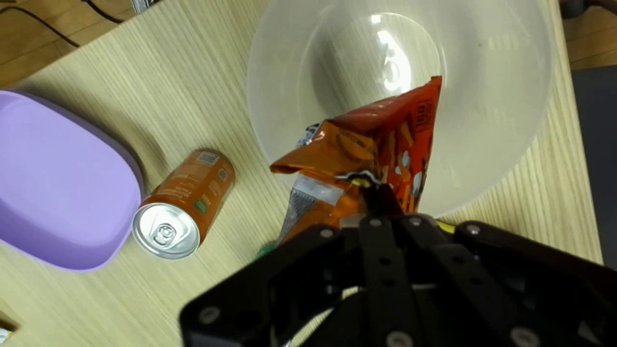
pixel (140,107) depth (from camera) - 343mm
camera depth of pixel (176,117) - 344mm
pixel (140,107) to pixel (249,216) dist - 154mm
pixel (277,130) depth from viewpoint - 276mm
real distance pixel (176,117) to pixel (277,130) - 127mm
more distant of pixel (248,302) / pixel (249,216) - Pixel (249,216)
more distant of pixel (281,135) / pixel (215,133) - Pixel (215,133)
